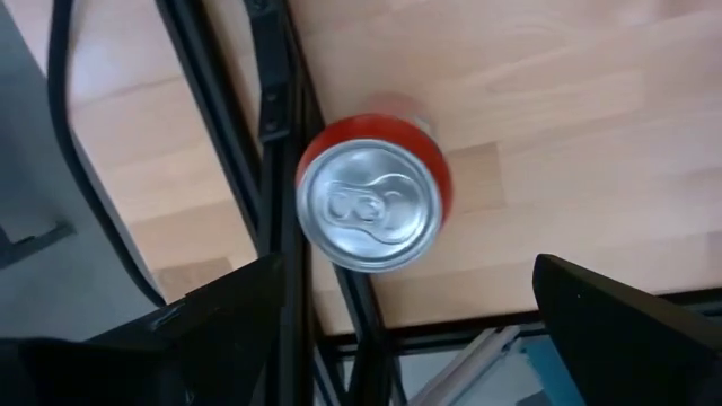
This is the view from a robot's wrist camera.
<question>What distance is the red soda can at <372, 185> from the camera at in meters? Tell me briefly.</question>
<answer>Maybe 0.134 m.</answer>
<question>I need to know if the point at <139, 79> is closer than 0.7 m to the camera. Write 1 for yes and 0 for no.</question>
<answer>1</answer>
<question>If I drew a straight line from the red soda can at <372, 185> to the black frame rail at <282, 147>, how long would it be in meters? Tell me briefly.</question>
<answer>I'd say 0.085 m.</answer>
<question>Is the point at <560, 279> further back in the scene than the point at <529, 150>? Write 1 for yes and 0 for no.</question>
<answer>0</answer>
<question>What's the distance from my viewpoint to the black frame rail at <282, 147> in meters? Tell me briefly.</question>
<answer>The depth is 0.199 m.</answer>
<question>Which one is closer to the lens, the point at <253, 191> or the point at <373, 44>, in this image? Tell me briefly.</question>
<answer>The point at <373, 44> is the nearer one.</answer>
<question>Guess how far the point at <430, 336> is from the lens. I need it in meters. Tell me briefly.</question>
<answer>0.309 m, roughly.</answer>
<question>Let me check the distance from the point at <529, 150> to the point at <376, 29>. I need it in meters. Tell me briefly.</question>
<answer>Looks like 0.128 m.</answer>
